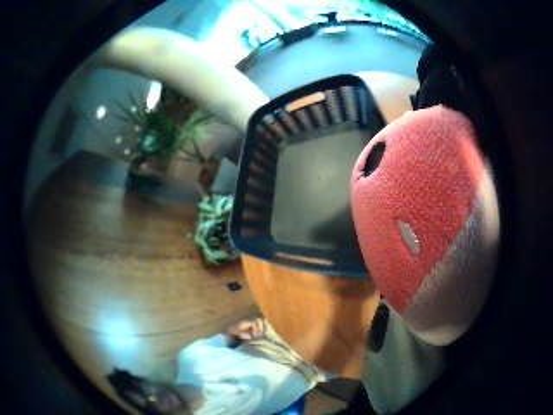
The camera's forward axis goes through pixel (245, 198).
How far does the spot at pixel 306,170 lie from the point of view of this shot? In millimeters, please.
366
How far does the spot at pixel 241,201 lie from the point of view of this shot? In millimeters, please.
352
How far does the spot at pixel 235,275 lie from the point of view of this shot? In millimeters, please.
1182
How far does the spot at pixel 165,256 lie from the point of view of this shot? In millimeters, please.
1016
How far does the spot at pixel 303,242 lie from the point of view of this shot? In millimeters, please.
311
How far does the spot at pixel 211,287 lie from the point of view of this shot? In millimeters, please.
944
